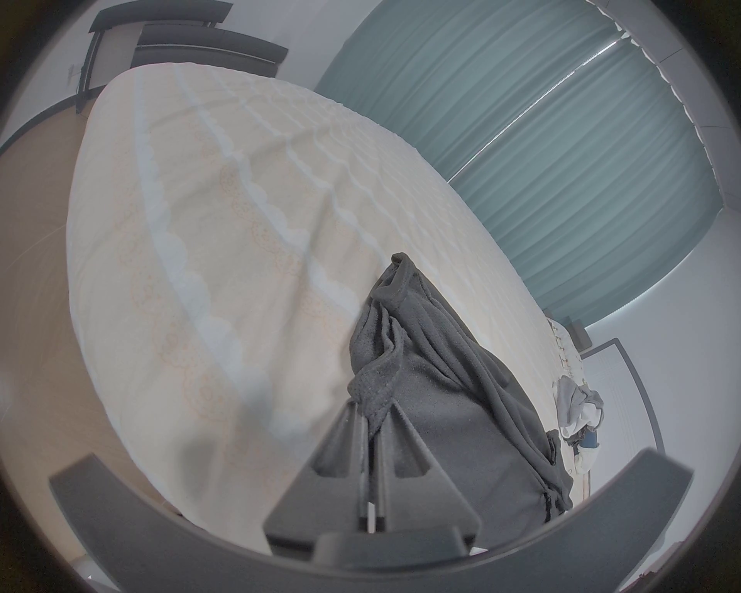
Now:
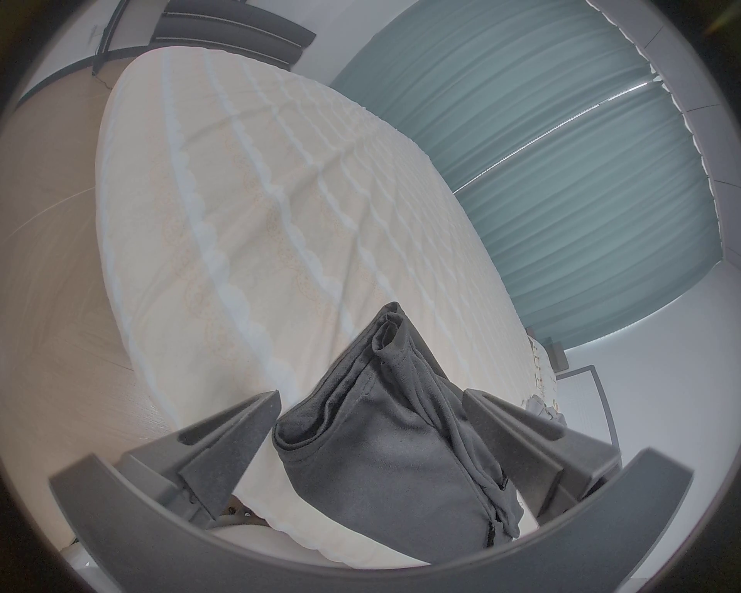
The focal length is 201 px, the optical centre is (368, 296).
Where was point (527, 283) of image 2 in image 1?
[536, 262]
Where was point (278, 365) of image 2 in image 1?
[215, 324]
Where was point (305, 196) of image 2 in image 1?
[270, 160]
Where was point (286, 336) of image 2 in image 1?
[230, 289]
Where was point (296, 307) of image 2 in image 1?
[248, 257]
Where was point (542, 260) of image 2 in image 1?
[547, 236]
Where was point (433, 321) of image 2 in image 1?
[439, 288]
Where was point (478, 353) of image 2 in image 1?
[498, 328]
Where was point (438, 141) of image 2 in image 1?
[423, 133]
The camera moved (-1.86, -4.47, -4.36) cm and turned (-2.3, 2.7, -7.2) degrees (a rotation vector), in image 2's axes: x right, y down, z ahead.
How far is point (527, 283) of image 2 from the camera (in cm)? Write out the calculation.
Match in image 1: (536, 262)
Lens distortion: too large to triangulate
Estimated depth ≈ 136.8 cm
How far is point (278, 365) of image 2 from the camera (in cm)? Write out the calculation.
Match in image 1: (215, 324)
Lens distortion: too large to triangulate
Estimated depth ≈ 12.1 cm
